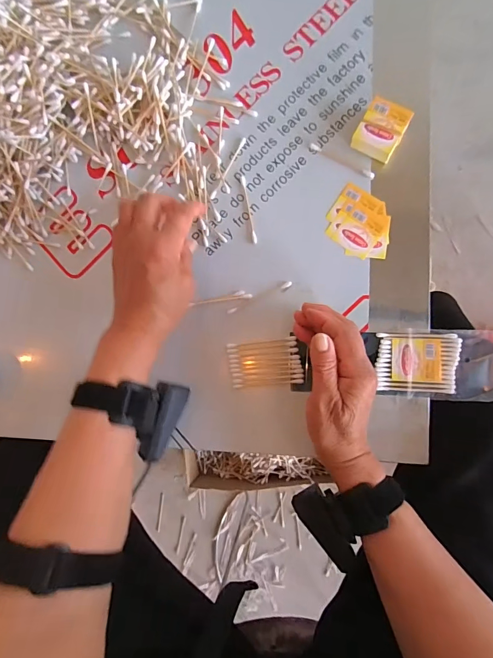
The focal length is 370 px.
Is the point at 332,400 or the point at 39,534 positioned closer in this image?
the point at 39,534

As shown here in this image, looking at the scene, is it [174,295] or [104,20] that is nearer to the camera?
[174,295]

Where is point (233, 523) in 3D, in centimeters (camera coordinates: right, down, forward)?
(-2.9, 42.3, 80.7)

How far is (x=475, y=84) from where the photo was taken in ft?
2.648

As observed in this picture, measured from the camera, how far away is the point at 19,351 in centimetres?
42.1

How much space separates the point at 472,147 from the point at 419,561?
2.820 feet

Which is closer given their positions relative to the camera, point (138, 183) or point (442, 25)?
point (138, 183)

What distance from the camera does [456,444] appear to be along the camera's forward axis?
0.335 m

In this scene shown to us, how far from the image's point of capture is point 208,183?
39.0 cm

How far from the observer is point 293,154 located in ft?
1.263

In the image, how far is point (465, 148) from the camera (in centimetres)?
81.0

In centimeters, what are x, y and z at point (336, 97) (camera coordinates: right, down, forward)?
(9.3, -23.8, 38.2)

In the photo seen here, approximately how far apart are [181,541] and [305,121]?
2.744ft

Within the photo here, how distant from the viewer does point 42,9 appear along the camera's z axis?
0.406 meters

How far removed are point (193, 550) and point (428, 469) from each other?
656mm

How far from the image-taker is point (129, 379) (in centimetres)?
29.7

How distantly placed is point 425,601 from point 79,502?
253 millimetres

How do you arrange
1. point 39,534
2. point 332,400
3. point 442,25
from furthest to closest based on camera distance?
point 442,25 > point 332,400 > point 39,534

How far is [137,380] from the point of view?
11.94 inches

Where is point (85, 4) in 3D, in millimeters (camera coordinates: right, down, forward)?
(-177, -358, 409)

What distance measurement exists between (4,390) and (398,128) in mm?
495

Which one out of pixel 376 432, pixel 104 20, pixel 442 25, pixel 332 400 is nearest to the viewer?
pixel 332 400

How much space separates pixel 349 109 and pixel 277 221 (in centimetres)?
13.4
